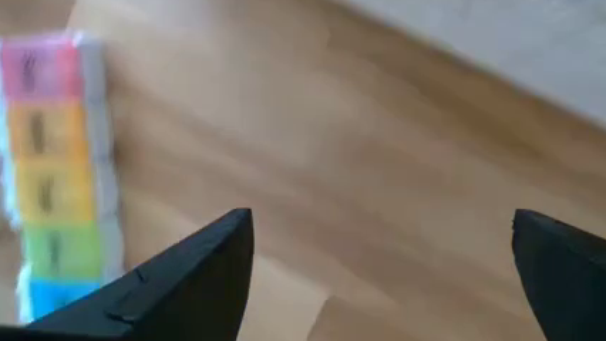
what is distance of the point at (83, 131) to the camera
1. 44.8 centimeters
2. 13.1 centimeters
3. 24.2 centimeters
3
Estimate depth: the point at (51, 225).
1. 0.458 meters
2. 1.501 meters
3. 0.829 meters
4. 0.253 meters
4
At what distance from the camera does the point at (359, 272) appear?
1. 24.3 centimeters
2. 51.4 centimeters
1
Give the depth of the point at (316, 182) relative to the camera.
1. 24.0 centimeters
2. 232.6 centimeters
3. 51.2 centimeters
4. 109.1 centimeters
1
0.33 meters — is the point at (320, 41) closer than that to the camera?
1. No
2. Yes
2
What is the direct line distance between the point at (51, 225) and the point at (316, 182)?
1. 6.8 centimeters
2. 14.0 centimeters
2
